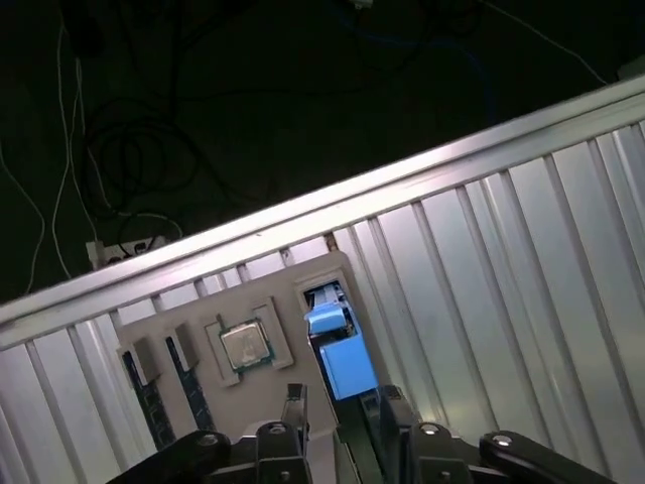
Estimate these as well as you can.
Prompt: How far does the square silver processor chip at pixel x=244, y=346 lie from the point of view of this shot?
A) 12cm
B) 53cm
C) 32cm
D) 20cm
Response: C)

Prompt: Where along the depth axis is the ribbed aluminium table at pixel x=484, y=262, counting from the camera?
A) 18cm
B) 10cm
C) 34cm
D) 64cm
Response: C)

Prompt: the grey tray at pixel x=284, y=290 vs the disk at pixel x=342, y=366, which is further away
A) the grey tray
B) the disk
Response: A)

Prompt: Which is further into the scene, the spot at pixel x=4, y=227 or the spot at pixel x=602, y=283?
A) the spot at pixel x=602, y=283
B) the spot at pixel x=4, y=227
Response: B)

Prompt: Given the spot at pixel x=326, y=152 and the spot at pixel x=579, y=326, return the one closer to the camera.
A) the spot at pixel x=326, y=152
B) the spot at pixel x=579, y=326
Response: B)

